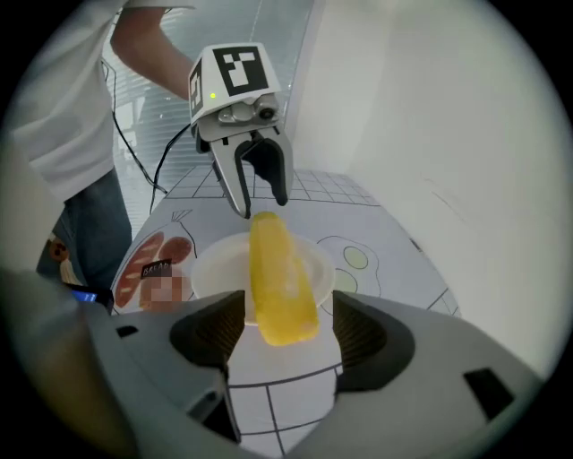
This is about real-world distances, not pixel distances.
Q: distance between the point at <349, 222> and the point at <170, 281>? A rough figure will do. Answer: 315 mm
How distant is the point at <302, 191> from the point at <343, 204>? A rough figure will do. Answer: 110 mm
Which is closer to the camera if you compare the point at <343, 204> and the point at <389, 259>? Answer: The point at <389, 259>
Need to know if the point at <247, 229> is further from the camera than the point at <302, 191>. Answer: No
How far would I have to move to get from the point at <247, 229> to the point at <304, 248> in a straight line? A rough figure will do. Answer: 95 mm
